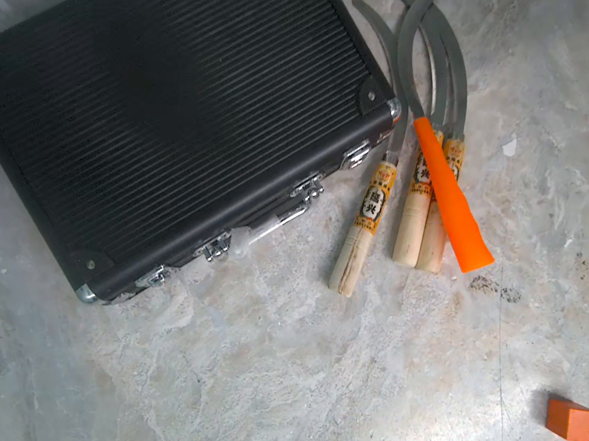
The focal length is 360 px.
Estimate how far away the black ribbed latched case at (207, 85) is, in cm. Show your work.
Physical size ≈ 28.9 cm
Opposite edges: (15, 188), (346, 12)
Size in the image = sqrt((346 - 15)^2 + (188 - 12)^2) = 375 px
Distance from the camera = focal length * physical size / size in the image = 360 * 28.9 / 375 = 27.7 cm
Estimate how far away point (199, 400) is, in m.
0.34
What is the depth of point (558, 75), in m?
0.39
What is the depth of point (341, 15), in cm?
30.3
